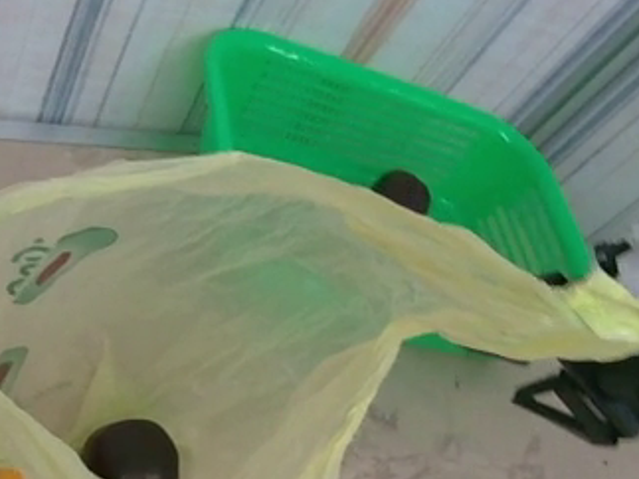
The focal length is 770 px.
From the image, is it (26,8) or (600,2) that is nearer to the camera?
(26,8)

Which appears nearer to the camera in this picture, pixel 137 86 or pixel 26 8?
pixel 26 8

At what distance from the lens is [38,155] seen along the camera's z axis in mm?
592

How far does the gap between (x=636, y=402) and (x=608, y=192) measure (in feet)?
1.47

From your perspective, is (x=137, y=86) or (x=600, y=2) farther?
(x=600, y=2)

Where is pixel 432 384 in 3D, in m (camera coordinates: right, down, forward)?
(0.095, 0.125, 0.672)

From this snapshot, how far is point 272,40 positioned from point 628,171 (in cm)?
43.3

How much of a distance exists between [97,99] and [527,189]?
428mm

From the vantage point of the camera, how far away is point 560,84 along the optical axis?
90.5 cm

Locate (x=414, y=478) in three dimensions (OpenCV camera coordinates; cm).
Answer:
(7.3, 18.5, 59.6)

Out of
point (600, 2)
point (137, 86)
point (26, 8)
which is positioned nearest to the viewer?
point (26, 8)

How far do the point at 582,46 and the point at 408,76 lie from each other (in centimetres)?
20.4

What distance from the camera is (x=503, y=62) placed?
850 mm

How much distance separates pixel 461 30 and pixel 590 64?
185mm

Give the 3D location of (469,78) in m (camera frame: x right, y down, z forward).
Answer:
(0.152, -0.165, 0.850)

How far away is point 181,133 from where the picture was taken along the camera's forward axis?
72.8 centimetres

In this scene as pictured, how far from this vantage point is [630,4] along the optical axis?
33.18 inches

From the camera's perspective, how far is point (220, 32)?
0.65m

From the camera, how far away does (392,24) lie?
2.412 feet

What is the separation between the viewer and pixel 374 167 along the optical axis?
0.84 meters

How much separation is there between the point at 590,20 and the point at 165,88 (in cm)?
44.9

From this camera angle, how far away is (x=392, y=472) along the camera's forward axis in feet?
1.93

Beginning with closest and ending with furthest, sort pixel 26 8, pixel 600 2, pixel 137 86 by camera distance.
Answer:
pixel 26 8, pixel 137 86, pixel 600 2
